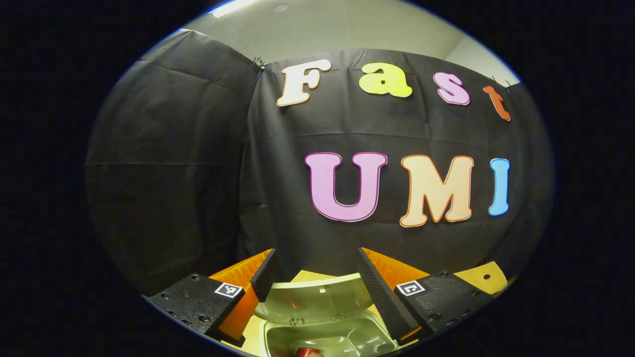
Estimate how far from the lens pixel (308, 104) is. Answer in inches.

23.6in

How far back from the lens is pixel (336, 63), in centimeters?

55.6cm

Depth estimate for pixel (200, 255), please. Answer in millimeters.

405mm

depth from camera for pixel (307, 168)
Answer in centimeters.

60.8cm

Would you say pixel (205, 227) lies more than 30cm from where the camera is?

yes

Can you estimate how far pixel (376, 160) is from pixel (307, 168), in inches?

10.4in

